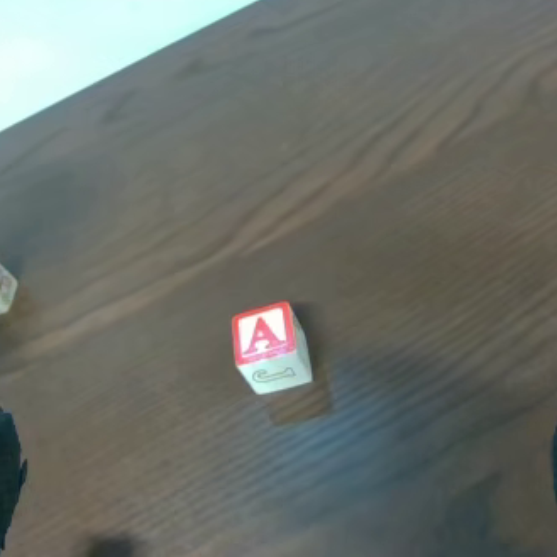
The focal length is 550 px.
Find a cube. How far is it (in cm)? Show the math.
Position in the image: (270, 337)
Endpoints: (258, 308), (281, 388)
Span in the image = √((281 - 258)² + (388 - 308)²) = 83 px
Real span ≈ 4.0 cm
Distance = focal length × real span / span in the image = 550 × 4.0 / 83 = 26.5 cm
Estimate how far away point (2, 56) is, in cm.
56.2
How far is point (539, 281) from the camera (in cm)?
26.8
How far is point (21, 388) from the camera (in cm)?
32.7
